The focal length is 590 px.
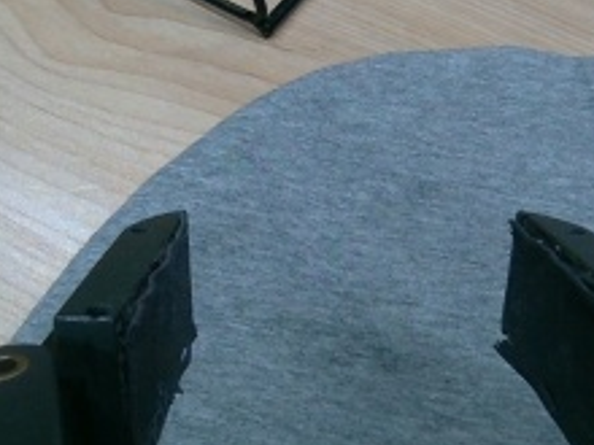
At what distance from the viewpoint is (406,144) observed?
0.523 ft

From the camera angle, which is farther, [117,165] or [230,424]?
[117,165]

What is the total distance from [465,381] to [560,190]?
5.9cm

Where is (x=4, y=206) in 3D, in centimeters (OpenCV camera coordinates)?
(-7.5, -0.4, 15.1)

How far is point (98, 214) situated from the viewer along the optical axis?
151 millimetres

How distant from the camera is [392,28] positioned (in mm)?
185

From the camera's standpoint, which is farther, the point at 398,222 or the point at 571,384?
the point at 398,222

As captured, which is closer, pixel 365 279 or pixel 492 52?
pixel 365 279

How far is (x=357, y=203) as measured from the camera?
0.151 metres

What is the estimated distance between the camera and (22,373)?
0.066 metres

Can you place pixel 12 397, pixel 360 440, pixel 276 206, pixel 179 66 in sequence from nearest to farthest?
1. pixel 12 397
2. pixel 360 440
3. pixel 276 206
4. pixel 179 66

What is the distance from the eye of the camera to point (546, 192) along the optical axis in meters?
0.155

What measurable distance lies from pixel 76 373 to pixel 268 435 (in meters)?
0.066

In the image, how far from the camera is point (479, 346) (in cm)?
13.6

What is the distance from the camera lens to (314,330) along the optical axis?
136 millimetres

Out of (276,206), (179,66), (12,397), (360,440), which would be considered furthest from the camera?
(179,66)

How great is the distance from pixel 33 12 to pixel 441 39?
0.419ft

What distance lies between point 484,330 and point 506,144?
0.177 ft

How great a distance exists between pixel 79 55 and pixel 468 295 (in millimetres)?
130

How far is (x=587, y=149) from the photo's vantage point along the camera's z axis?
16.0 centimetres

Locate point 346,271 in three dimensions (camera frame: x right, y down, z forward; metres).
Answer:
(0.012, 0.012, 0.143)

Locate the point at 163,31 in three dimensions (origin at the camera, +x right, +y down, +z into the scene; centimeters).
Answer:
(-4.1, -5.9, 18.0)
